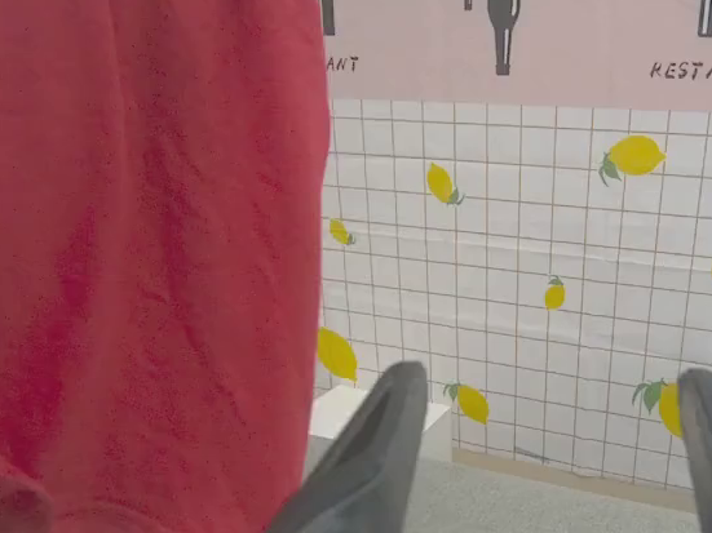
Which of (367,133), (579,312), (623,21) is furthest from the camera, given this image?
(367,133)

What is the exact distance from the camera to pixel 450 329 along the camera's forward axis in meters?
0.980

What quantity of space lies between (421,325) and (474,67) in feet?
1.274

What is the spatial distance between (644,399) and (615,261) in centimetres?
20.5

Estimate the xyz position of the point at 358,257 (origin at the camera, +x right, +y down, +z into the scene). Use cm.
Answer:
(1.0, -1.3, 104.0)

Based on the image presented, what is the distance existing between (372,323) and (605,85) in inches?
20.14

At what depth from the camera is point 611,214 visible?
0.802 m

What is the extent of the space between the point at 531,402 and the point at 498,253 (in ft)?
0.768

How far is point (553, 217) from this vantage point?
84.9 centimetres

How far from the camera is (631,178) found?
77.8 cm

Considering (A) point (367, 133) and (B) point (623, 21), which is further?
(A) point (367, 133)

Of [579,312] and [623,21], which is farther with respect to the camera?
[579,312]

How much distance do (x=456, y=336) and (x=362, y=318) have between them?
0.168 meters

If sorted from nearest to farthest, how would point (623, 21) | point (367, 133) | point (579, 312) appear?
point (623, 21) → point (579, 312) → point (367, 133)

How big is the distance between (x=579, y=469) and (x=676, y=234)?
0.390 meters

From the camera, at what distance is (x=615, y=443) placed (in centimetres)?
86.6

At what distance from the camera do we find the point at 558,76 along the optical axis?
808 millimetres

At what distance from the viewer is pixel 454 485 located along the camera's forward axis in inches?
17.22

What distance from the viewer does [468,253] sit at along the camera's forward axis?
93.3cm

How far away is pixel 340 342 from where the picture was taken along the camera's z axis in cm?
110.0

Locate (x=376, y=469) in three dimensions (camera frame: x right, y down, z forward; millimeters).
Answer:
(3, 29, 90)

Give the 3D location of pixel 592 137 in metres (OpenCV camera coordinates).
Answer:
(0.303, -0.171, 0.797)
